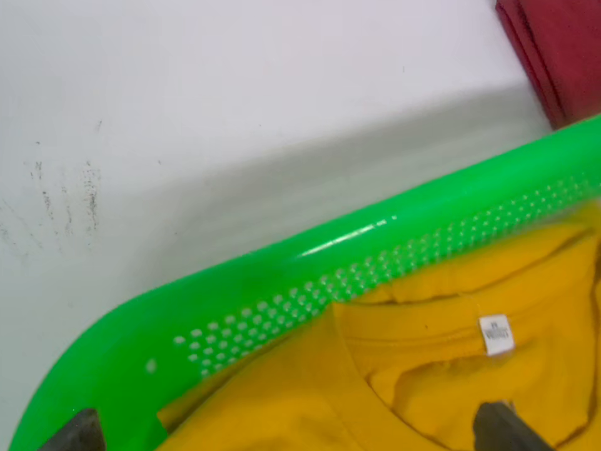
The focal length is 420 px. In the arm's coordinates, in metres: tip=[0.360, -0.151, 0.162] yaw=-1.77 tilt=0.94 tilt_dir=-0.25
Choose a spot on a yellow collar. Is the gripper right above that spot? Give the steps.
Yellow collar: pixel (416, 441)
Spot straight below the gripper: (278, 417)
Gap right in the image ≈ 0.066 m
Gap up in the image ≈ -0.010 m
Image right, in the arm's axes = (cos(yaw), sin(yaw)) = (cos(-1.77), sin(-1.77)) = (-0.198, -0.980)
Image up, in the arm's axes = (-sin(yaw), cos(yaw)) = (0.980, -0.198)
Move = gap right × image right + gap up × image up = 0.066 × (-0.198, -0.980) + (-0.010) × (0.980, -0.198) = (-0.023, -0.063) m
Target = tip + move = (0.360, -0.151) + (-0.023, -0.063) = (0.337, -0.214) m
Distance to move = √((-0.023)² + (-0.063)²) = 0.067 m
Lined up (within 0.02 m)? 0.067 ≥ 0.02, so no
